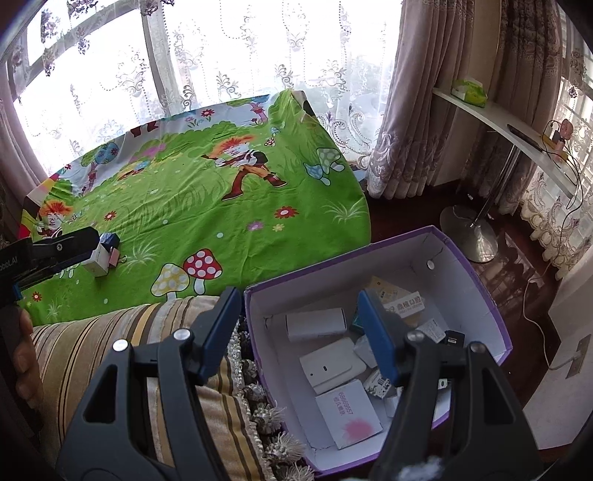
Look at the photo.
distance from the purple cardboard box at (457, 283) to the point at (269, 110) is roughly 60.0 cm
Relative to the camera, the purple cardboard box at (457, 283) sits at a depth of 29.4 cm.
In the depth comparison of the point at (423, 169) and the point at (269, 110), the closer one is the point at (269, 110).
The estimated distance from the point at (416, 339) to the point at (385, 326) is 1.5 cm.
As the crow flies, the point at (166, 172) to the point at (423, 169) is 111.3 cm.
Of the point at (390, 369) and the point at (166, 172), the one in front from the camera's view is the point at (390, 369).
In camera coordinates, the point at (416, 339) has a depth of 7.0 cm.
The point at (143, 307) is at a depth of 21.2 cm.
